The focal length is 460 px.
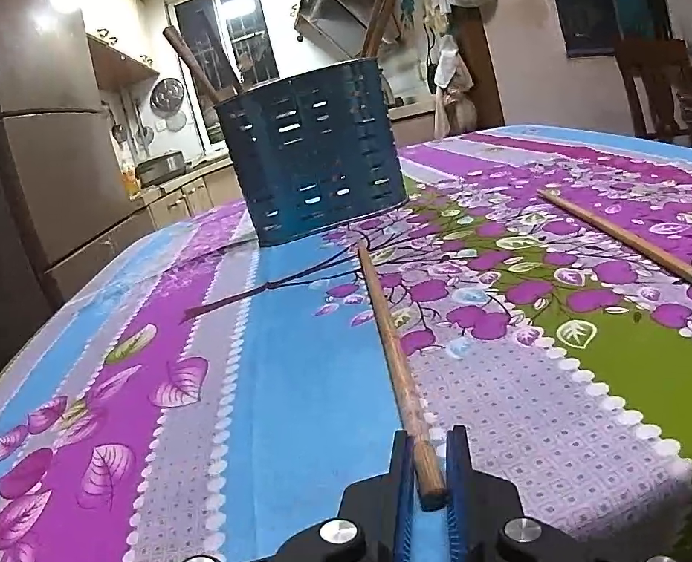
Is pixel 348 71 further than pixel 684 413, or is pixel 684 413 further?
pixel 348 71

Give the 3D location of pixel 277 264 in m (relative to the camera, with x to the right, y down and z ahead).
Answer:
(-0.055, -0.013, 0.363)

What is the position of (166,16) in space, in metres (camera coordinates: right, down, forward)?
(-1.553, -2.154, 3.085)

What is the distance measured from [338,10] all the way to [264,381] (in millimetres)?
2677

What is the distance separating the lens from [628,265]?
0.649 feet

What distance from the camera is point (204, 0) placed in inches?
123.94

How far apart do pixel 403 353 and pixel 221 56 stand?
3.836 meters

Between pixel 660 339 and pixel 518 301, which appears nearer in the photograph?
pixel 660 339

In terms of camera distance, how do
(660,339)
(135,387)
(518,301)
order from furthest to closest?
(135,387) → (518,301) → (660,339)

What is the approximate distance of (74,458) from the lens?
19.0 centimetres

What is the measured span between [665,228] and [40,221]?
104.7cm

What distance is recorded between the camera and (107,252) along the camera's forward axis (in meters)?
1.079

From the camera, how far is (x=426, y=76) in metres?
2.095

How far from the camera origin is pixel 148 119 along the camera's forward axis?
3255 millimetres

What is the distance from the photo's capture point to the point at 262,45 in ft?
11.160

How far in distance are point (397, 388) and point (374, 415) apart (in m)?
0.013

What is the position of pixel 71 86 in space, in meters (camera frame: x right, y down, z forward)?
(-0.791, -0.552, 1.034)

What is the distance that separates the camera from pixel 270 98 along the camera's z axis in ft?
1.219

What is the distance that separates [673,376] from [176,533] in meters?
0.176

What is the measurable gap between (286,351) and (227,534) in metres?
0.108

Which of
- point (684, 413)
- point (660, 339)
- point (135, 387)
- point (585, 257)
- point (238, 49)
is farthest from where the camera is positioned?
point (238, 49)

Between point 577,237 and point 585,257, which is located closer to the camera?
point 585,257

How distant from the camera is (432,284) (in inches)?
9.55
